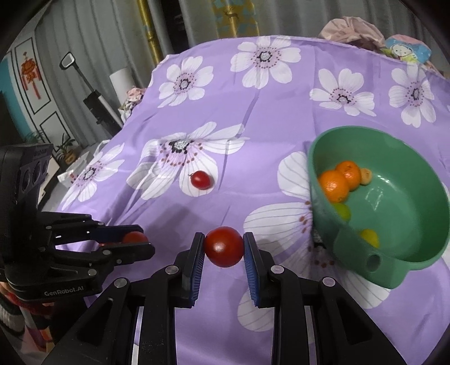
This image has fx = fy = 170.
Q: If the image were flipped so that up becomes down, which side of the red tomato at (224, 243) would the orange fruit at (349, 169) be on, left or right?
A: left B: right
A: B
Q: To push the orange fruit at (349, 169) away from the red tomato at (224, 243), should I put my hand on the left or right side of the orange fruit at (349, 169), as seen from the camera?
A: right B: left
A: B
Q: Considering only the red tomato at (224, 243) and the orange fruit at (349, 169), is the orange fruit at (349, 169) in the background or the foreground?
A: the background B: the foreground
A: A
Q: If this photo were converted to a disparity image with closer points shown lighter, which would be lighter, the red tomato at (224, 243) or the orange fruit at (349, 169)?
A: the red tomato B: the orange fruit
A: A
